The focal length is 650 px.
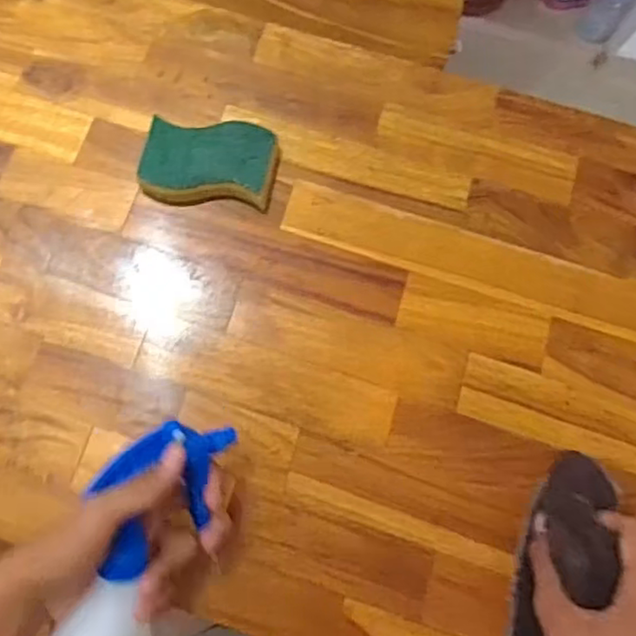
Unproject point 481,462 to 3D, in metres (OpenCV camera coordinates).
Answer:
(0.122, 0.107, 0.531)

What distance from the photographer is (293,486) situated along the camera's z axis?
0.51 m

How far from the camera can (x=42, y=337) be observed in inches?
20.15

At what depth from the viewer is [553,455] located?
53.1cm

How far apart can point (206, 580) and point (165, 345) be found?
0.568ft

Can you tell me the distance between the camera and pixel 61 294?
1.713 feet

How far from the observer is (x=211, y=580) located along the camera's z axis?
48.6cm

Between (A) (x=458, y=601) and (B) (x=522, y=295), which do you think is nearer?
(A) (x=458, y=601)

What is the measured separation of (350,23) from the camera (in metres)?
0.91

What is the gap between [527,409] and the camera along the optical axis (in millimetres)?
540

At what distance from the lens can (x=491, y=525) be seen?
1.711 feet

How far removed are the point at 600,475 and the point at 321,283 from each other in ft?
0.81

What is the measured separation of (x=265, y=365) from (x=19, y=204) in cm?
25.6

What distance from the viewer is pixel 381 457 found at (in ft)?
1.71

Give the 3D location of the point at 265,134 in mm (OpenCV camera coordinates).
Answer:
(-45, -157, 533)

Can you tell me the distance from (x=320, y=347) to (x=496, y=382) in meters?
0.14

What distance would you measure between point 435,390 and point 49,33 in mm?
482

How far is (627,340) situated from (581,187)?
13.4 centimetres

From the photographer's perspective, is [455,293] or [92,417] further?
[455,293]

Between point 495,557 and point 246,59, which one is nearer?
point 495,557

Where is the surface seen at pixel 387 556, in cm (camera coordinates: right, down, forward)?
(4.8, 17.1, 50.7)
